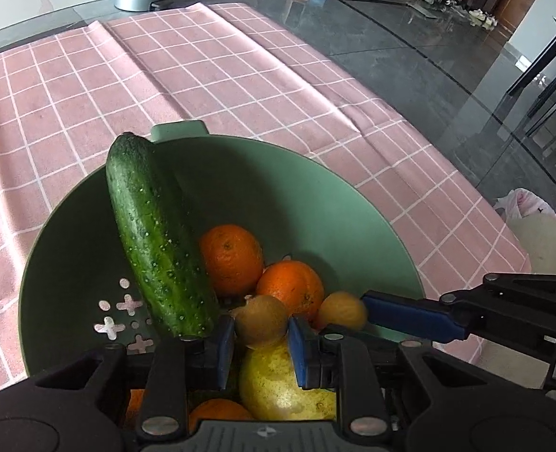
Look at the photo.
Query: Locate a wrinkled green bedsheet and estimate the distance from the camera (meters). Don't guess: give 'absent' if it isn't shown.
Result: absent
Query: Where in the image can you see the green bowl? Don't guess: give 'absent' if it isn't shown.
Result: (311, 177)
Query: How far is the spot at (321, 140) away from the spot at (282, 22)? Tell me briefly.
Result: ~1.403 m
